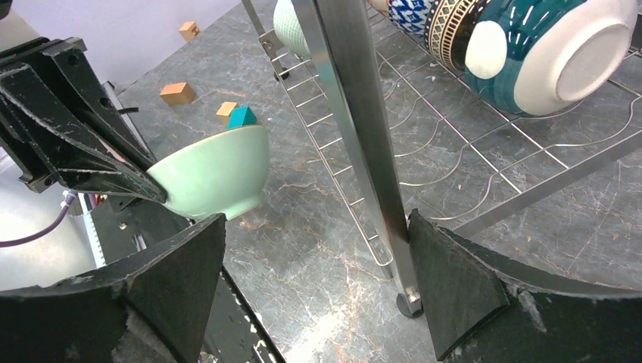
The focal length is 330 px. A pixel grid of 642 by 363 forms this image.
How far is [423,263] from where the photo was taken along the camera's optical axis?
0.125 metres

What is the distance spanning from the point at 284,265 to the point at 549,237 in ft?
0.770

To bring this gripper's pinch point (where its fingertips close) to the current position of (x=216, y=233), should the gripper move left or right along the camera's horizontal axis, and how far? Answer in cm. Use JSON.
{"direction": "left", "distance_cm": 4.1}

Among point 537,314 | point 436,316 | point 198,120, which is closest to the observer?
point 537,314

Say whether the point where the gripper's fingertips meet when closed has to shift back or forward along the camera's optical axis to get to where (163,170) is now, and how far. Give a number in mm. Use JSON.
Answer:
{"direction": "forward", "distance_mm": 95}

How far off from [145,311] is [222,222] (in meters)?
0.064

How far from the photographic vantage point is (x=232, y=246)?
361 mm

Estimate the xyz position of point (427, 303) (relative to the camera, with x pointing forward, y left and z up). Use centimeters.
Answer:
(12.1, -4.0, -4.5)

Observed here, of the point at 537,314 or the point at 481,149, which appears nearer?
the point at 537,314

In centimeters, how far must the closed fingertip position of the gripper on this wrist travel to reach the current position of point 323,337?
17.4

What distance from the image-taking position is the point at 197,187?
0.250 meters

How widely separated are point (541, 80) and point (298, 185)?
0.246 metres

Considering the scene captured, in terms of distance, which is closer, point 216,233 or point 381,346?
point 216,233

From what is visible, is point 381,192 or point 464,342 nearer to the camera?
point 464,342

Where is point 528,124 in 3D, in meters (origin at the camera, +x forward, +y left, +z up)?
(0.325, -0.209, 0.058)

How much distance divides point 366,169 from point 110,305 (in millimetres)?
81

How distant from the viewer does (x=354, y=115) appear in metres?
0.097

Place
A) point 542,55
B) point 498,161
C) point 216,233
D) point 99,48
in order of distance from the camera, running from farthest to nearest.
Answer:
point 99,48
point 498,161
point 542,55
point 216,233

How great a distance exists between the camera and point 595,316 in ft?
0.159

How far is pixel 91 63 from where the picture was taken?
67.5 centimetres

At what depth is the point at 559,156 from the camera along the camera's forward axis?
298mm

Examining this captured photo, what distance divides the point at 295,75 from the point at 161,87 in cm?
28.9

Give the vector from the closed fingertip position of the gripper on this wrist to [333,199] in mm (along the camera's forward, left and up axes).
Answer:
(203, -17, -1)

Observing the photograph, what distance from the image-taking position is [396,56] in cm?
44.5

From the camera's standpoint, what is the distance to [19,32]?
0.697ft

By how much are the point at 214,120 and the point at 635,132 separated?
492 mm

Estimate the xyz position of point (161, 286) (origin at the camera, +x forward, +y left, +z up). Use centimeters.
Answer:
(8.8, 4.3, -2.8)
